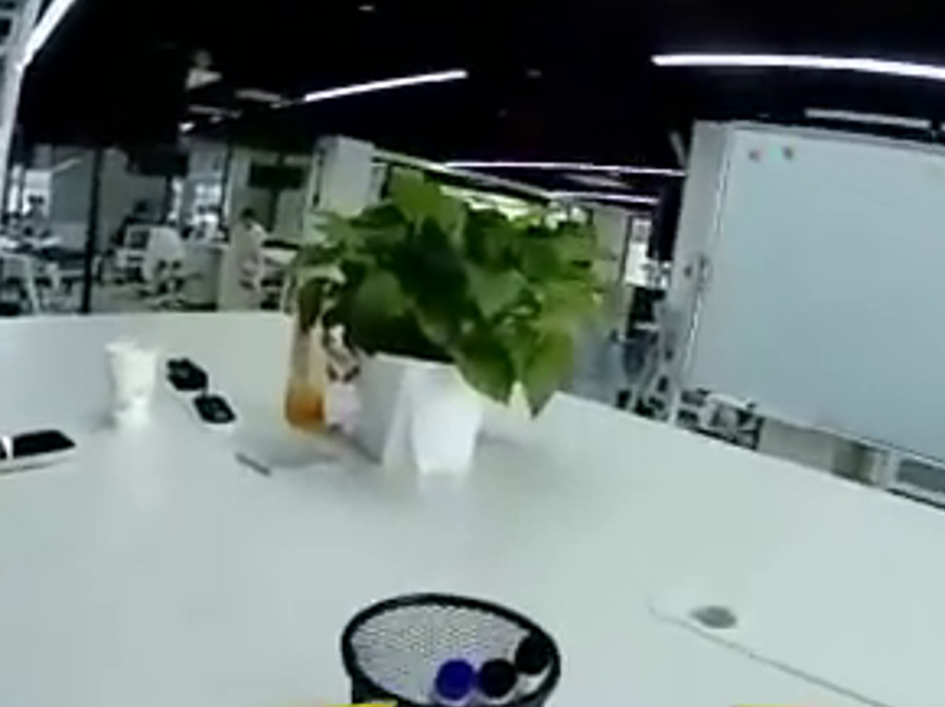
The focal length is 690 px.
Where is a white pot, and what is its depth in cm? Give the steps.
Location: (418, 415)
Edge pixels: (361, 407), (480, 427)
Size in pixels = sqrt((480 - 361)^2 + (427 - 407)^2) = 121 px
True size: about 14.2 cm
Distance from the camera = focal length * true size / size in pixels = 690 * 14.2 / 121 = 81.0 cm
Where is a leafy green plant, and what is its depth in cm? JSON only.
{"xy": [441, 278], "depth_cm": 68.0}
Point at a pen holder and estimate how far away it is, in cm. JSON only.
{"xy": [483, 692], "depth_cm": 22.7}
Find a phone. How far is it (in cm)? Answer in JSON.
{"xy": [37, 447], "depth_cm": 59.4}
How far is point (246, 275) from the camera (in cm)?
525.5
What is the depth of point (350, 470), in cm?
73.8
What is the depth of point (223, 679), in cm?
35.0
